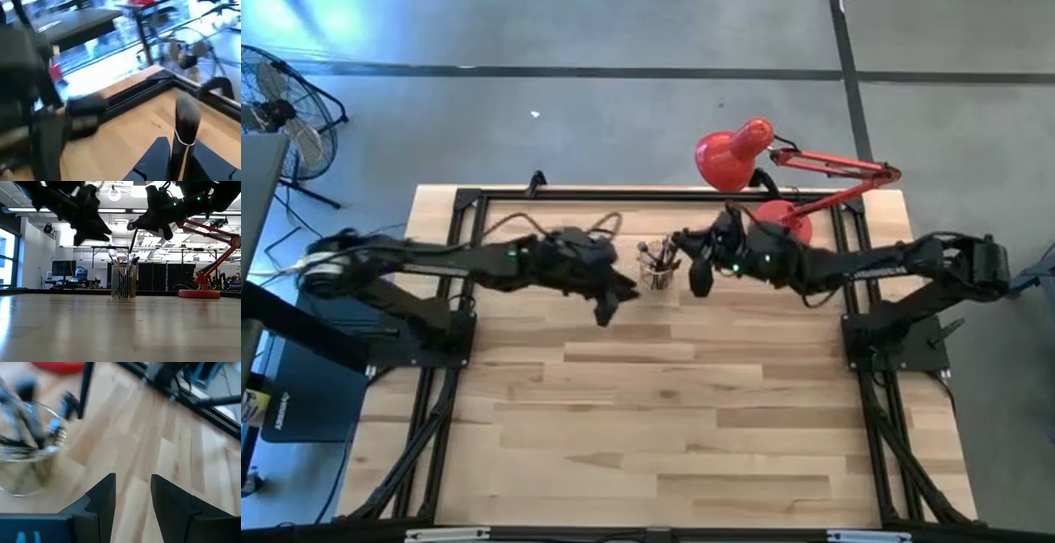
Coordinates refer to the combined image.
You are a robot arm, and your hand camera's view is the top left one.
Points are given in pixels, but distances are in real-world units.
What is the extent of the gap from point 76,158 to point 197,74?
1762 millimetres

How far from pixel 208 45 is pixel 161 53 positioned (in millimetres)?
649

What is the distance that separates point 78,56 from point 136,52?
779 mm

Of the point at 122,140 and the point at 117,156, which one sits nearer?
the point at 117,156

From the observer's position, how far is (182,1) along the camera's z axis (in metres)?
3.279

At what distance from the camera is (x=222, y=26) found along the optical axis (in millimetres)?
3424

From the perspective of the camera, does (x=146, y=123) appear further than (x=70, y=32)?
No

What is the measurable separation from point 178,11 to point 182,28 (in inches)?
19.41

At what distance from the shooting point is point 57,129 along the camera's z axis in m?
0.213

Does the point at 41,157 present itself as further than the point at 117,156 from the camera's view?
No

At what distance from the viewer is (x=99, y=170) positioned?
461mm

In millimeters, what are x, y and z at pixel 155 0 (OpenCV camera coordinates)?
(306, -776, 2227)

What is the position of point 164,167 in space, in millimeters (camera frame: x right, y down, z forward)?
(13, 23, 74)

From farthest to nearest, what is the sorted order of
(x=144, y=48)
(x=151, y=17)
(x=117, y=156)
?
(x=151, y=17) → (x=144, y=48) → (x=117, y=156)

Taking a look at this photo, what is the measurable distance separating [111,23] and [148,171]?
3.187 ft

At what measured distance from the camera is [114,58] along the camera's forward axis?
11.828 feet

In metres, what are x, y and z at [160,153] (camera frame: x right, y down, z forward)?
(0.014, 0.021, 0.084)

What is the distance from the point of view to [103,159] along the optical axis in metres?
0.484

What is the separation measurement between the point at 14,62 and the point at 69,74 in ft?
11.295

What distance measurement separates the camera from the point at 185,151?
8.2cm

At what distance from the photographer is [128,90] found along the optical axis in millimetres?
671

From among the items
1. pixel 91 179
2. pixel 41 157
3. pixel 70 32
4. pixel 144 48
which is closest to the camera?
pixel 41 157

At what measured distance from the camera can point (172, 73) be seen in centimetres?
67.7
